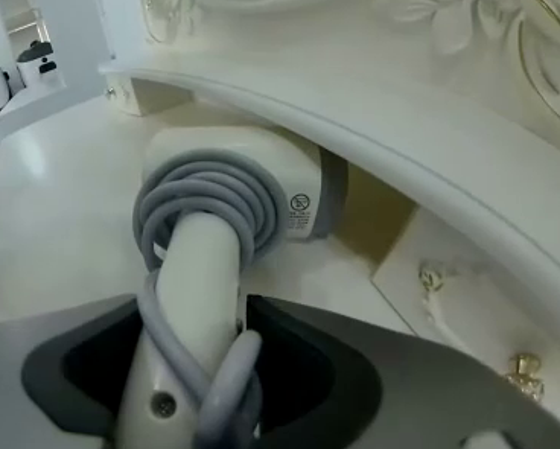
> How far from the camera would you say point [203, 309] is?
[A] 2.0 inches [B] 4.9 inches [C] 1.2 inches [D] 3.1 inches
D
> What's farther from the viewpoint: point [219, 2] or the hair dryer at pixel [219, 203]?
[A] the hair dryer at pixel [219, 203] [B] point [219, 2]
B
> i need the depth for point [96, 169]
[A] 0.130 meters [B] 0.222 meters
B
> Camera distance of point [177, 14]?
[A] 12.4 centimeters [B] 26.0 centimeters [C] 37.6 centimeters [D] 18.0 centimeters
B
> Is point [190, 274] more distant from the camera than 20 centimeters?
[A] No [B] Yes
A
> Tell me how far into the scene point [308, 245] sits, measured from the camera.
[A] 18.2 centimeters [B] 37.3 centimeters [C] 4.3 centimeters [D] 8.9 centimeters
A
